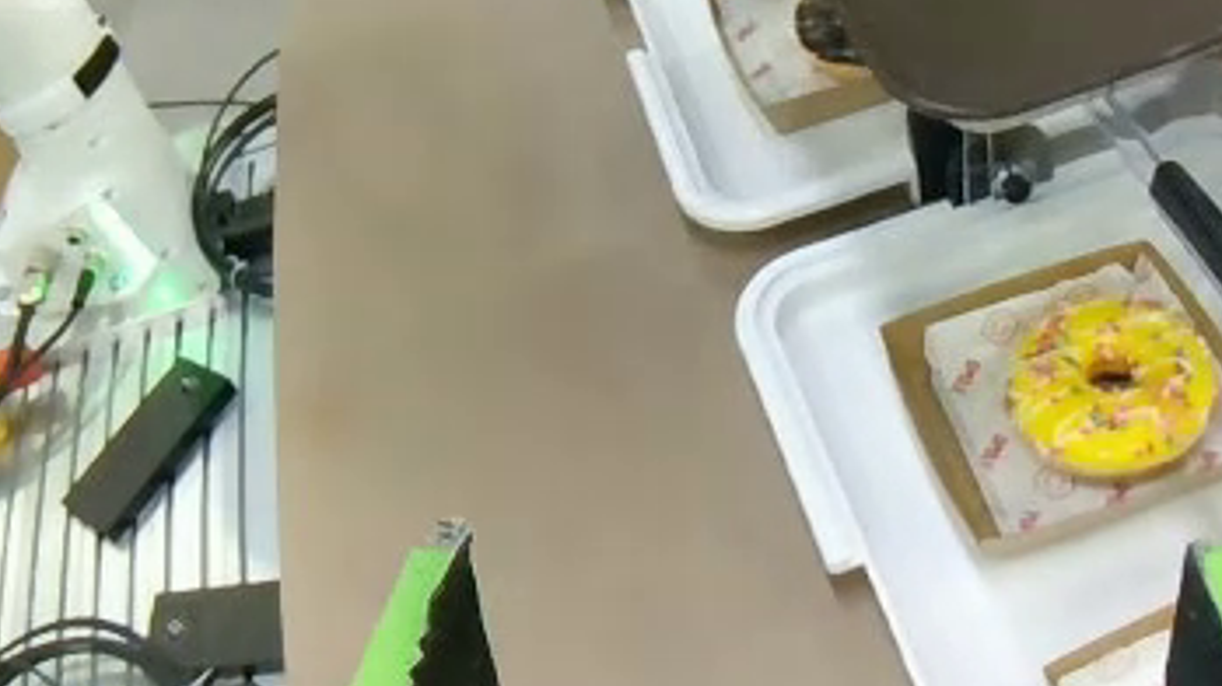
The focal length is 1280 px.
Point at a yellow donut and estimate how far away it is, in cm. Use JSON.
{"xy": [1111, 393], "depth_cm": 54.7}
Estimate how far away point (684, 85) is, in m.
0.79
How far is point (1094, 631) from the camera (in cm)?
49.4
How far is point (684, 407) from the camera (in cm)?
62.3
